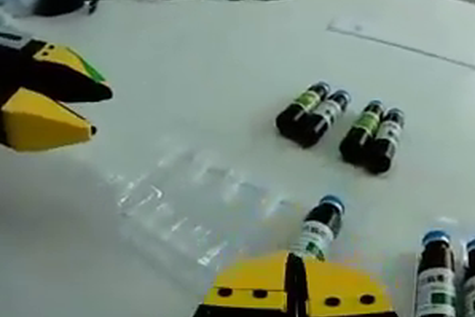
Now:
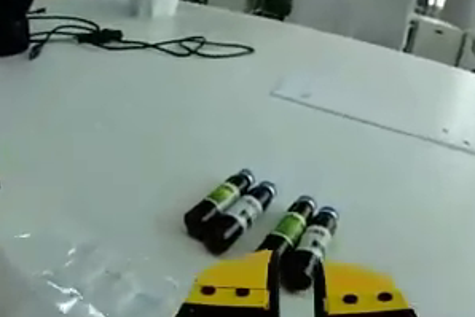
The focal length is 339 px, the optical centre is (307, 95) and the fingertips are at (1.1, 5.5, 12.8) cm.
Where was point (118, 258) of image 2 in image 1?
[220, 158]
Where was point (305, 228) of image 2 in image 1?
[379, 123]
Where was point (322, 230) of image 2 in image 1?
[394, 124]
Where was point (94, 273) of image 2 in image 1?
[199, 172]
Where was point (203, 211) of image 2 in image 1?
[292, 112]
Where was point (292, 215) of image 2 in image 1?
[368, 114]
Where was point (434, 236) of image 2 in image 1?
out of view
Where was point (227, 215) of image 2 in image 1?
[314, 114]
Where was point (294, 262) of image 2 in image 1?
[374, 148]
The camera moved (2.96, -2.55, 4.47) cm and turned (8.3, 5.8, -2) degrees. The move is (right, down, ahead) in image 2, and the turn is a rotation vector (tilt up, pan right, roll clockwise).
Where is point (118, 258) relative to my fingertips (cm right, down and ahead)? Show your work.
In image 1: (220, 158)
Lens distortion: too large to triangulate
Depth by eye ≈ 16.1 cm
Right of the camera ≈ -11.2 cm
Down from the camera ≈ 9.7 cm
Offset = (right, down, depth) − fingertips = (-11.2, 9.7, 16.1) − (1.1, 5.5, 12.8) = (-12.3, 4.2, 3.3) cm
Is that point where the fingertips would close? no
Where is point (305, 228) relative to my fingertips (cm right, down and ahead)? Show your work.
In image 1: (379, 123)
Lens distortion: too large to triangulate
Depth by eye ≈ 20.7 cm
Right of the camera ≈ -0.2 cm
Down from the camera ≈ 8.6 cm
Offset = (right, down, depth) − fingertips = (-0.2, 8.6, 20.7) − (1.1, 5.5, 12.8) = (-1.3, 3.1, 7.9) cm
Is that point where the fingertips would close? no
